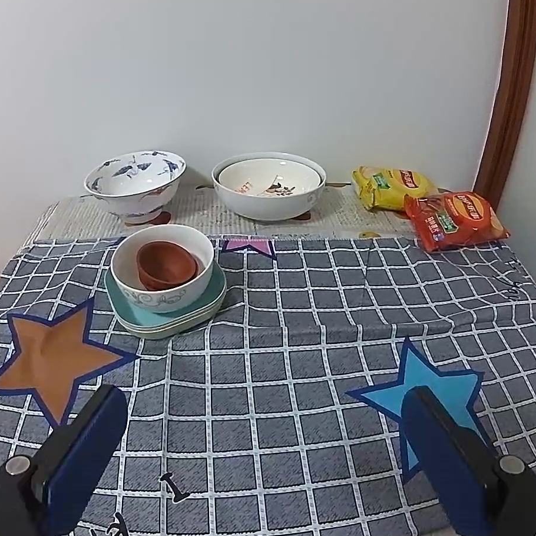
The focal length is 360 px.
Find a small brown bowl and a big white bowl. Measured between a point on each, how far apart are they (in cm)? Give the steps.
Small brown bowl: pixel (164, 264), depth ≈ 42.9 cm
Big white bowl: pixel (262, 184), depth ≈ 67.3 cm
Offset in the image plane ≈ 20.8 cm
Depth offset = 67.3 - 42.9 = 24.4 cm
Straight-line distance = √(offset in the image plane² + depth offset²) = √(20.8² + 24.4²) = 32.1 cm
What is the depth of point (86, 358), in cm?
37.7
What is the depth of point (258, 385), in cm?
37.1
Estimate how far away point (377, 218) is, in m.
0.631
